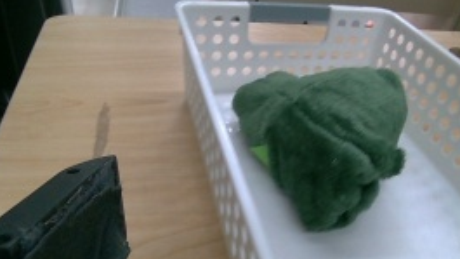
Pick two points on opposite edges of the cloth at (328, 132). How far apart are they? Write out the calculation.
Real size ≈ 11.3 cm
Endpoints: (271, 170), (402, 85)
Apparent size = √((402 − 271)² + (170 − 85)²) = 156 px
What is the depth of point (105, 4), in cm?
213.9
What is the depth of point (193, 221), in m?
0.241
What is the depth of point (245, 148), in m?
0.300
